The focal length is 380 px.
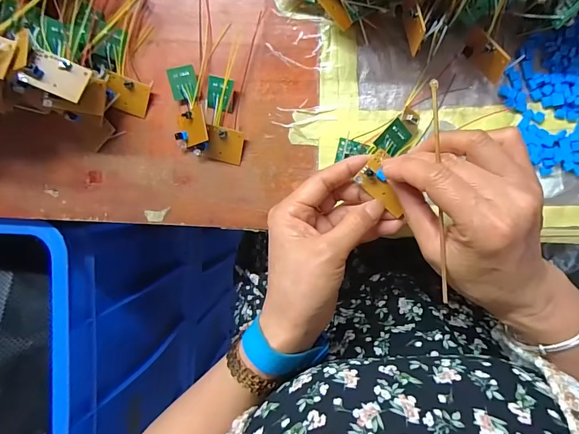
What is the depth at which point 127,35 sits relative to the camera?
35.3 centimetres

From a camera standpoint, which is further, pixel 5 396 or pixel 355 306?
pixel 5 396

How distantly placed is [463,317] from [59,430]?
42.8cm

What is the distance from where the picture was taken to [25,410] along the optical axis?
461 mm

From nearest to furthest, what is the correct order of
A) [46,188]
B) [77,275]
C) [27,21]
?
[27,21], [46,188], [77,275]

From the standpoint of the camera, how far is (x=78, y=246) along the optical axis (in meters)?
0.425

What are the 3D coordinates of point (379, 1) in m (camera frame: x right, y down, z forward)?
(0.070, -0.169, 0.285)

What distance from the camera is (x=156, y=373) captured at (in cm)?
62.1

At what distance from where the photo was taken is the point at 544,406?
0.678 feet

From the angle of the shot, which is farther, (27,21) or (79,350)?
(79,350)

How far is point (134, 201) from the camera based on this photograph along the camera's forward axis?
1.209ft

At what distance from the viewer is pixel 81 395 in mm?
451

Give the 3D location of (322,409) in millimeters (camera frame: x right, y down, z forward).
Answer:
(19, 109, 221)

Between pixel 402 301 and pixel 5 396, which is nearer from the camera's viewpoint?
pixel 402 301

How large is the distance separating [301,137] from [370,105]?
6.7 cm

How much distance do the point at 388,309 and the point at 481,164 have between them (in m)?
0.184

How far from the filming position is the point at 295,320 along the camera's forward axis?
0.250 metres

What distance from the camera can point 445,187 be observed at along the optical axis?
207mm

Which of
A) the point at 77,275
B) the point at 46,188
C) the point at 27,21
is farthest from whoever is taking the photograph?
the point at 77,275

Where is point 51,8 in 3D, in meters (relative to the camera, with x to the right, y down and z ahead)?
(-0.205, -0.181, 0.326)

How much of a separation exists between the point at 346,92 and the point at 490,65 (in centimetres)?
11.6

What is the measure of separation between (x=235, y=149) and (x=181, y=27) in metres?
0.128

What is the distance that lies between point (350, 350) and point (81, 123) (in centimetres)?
32.5
